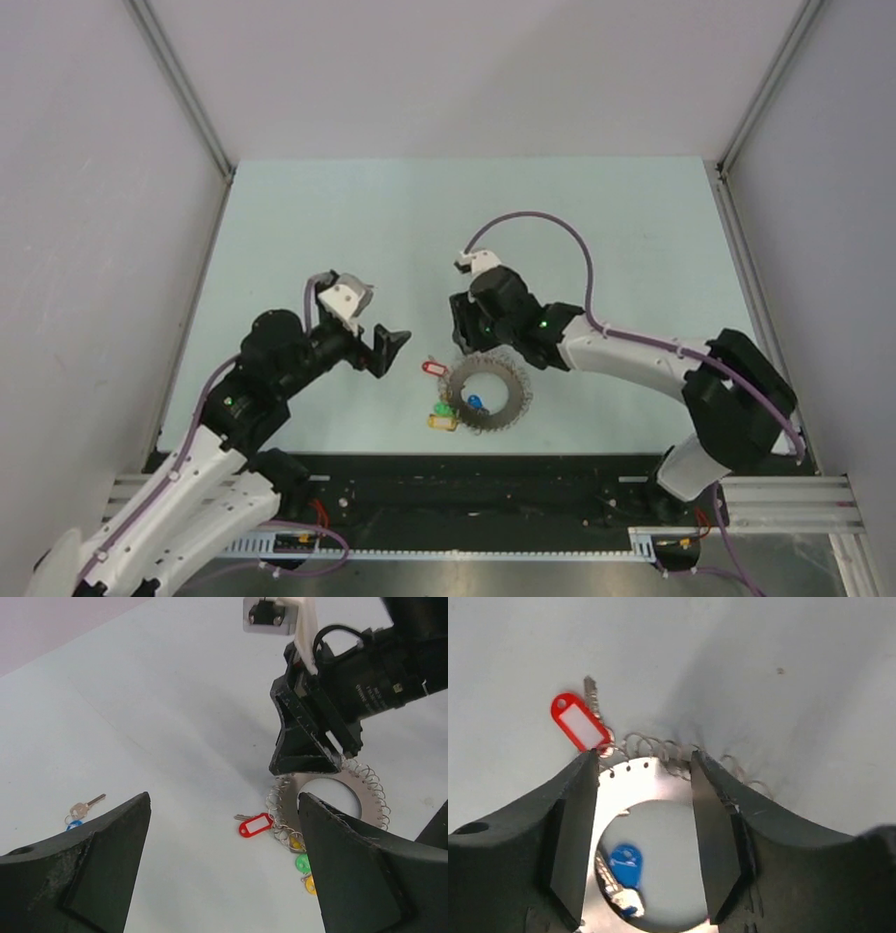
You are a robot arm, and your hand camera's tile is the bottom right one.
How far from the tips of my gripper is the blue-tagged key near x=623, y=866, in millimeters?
124
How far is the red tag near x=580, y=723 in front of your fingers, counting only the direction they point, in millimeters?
70
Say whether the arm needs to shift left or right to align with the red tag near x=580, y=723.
left
